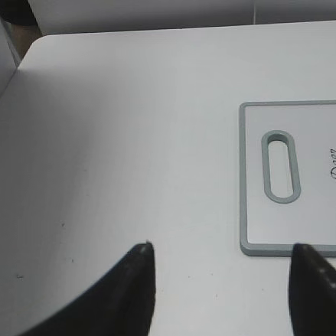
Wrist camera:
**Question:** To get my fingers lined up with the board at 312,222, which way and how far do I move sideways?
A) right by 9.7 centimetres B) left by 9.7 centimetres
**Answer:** A) right by 9.7 centimetres

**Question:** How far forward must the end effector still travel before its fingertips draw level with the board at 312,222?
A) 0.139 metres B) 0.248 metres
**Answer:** B) 0.248 metres

